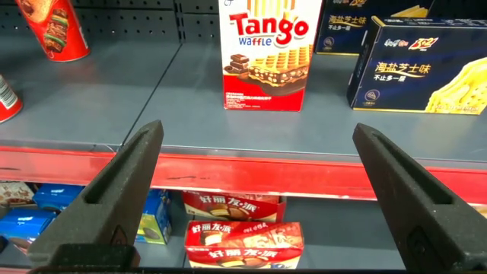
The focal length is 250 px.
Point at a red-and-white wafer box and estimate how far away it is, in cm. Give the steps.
Pixel: (265, 52)
Edge pixels: (221, 55), (312, 55)
Span in pixels = 312 - 221 = 91 px
Actual span ~ 10.1 cm
Depth = focal length * actual span / span in pixels = 250 * 10.1 / 91 = 27.7 cm
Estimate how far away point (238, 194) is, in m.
0.577
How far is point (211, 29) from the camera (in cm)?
46.7
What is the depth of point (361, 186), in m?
0.274
